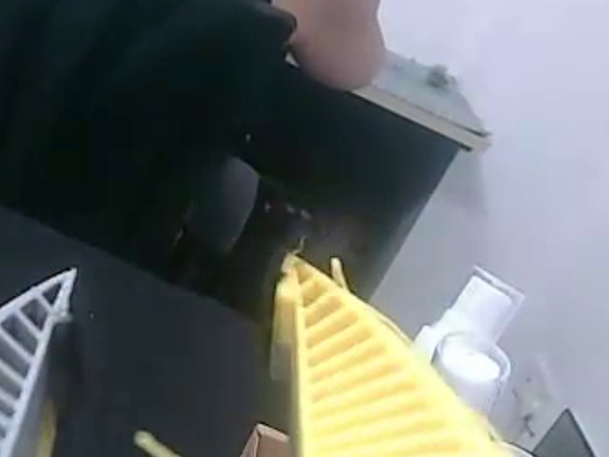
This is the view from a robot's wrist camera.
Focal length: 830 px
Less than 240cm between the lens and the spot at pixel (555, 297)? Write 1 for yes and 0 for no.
1

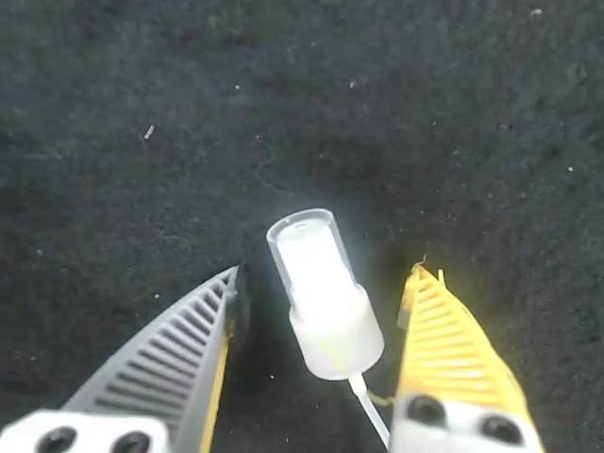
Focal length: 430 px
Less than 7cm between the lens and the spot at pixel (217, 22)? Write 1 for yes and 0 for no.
0

